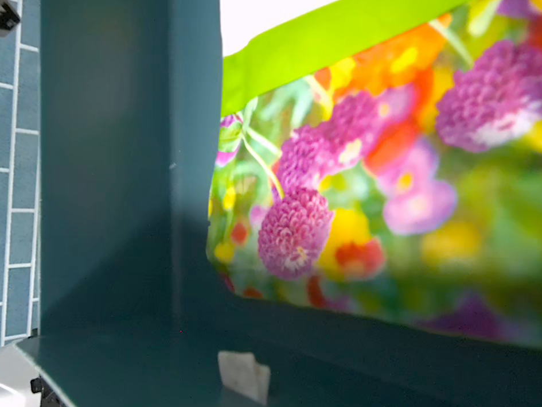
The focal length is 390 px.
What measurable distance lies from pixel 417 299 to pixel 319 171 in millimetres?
37

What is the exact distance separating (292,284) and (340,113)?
0.145 feet

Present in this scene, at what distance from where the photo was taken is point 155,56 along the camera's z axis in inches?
6.52

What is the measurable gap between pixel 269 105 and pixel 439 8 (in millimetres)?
50

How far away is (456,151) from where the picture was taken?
0.263ft

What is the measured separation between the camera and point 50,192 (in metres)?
0.135

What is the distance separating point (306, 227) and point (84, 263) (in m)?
0.090

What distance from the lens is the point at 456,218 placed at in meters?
0.079

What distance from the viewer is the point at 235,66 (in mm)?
132

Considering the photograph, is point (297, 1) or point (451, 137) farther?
point (297, 1)

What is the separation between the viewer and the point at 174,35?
0.170 meters

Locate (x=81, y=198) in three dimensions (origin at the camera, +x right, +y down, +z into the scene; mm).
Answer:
(-73, -1, 142)

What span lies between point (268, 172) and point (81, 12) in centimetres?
10.0

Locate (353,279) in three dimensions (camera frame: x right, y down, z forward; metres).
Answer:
(0.019, 0.017, 0.095)

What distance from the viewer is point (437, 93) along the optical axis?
84 mm

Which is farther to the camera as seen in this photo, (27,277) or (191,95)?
(27,277)

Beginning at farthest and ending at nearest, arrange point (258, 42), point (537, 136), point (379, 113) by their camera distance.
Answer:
1. point (258, 42)
2. point (379, 113)
3. point (537, 136)

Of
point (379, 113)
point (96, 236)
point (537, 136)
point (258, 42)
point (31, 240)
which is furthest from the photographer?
point (31, 240)

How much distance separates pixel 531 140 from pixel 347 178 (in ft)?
0.121

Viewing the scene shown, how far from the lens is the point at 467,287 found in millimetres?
78

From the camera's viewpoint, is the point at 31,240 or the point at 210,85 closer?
the point at 210,85

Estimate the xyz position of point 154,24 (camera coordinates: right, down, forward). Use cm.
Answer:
(-5.1, -7.3, 16.6)

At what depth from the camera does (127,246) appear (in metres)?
0.153
